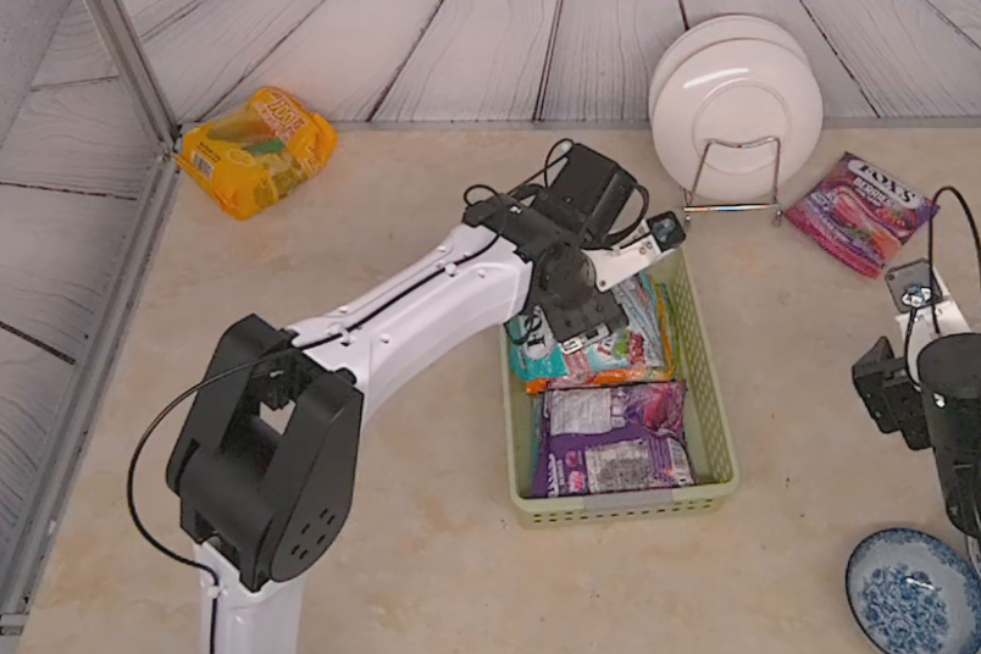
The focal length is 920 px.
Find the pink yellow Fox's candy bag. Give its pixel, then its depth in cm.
(666, 373), 94.7 cm
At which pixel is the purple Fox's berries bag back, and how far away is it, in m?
(593, 438), 0.886 m
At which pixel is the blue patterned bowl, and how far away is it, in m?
(913, 598), 0.833 m
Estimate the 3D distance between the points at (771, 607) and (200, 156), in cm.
81.1
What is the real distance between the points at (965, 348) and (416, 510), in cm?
55.1
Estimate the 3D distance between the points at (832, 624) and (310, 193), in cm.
75.6
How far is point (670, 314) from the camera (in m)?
1.03
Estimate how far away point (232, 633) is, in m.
0.57
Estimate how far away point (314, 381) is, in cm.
50.8
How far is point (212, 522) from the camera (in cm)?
52.7
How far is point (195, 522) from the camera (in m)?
0.53
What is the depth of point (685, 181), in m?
1.09
